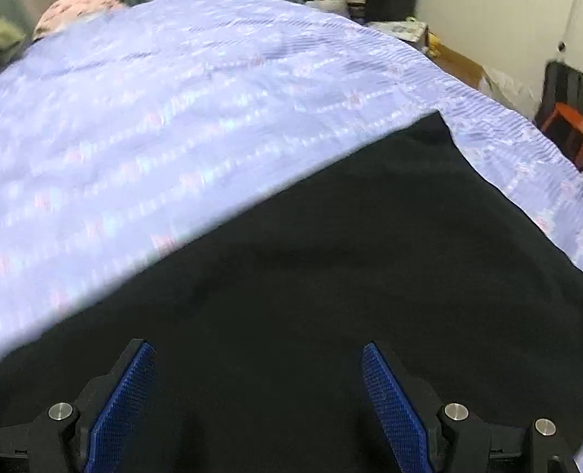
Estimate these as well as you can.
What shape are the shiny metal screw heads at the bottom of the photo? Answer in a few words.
Round
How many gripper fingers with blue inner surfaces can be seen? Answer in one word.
Two
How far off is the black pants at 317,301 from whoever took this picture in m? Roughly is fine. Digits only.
0.20
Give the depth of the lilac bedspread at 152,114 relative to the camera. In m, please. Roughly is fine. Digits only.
0.33
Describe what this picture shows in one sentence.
A gripper is positioned over a large piece of black fabric lying on a pale lilac patterned cover, with a few blurry objects in the background.
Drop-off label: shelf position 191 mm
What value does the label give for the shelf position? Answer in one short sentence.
The shelf position is 191 mm.
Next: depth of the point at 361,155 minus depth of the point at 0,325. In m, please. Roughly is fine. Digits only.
0.10
